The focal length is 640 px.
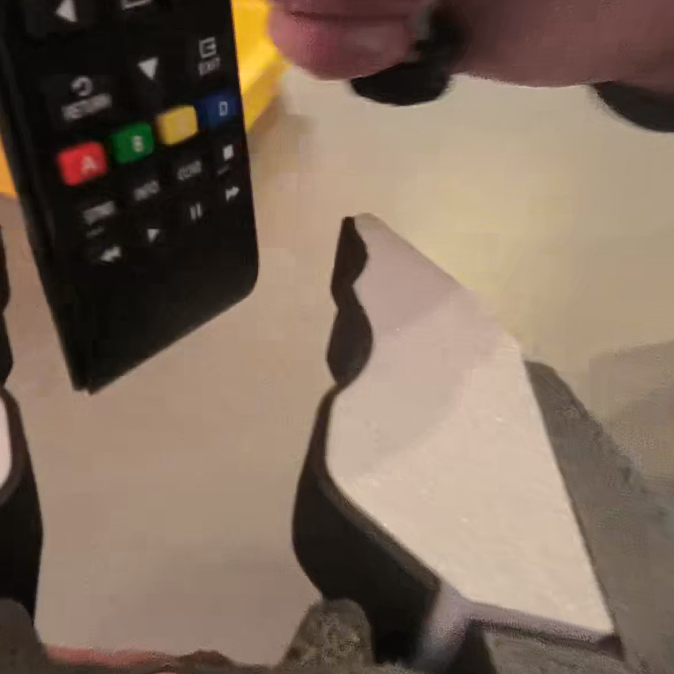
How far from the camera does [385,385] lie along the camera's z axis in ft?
0.294

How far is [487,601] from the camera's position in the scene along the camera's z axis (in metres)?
0.069

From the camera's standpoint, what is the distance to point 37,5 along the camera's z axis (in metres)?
0.070

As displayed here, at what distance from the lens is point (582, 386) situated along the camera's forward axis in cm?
31.8

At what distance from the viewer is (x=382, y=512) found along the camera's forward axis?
0.074 m

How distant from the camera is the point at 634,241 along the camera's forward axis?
373 mm

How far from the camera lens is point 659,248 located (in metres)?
0.372

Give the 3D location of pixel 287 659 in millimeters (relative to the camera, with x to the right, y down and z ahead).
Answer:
(-6, 29, 63)

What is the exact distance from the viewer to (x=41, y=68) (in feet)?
0.244

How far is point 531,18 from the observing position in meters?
0.168
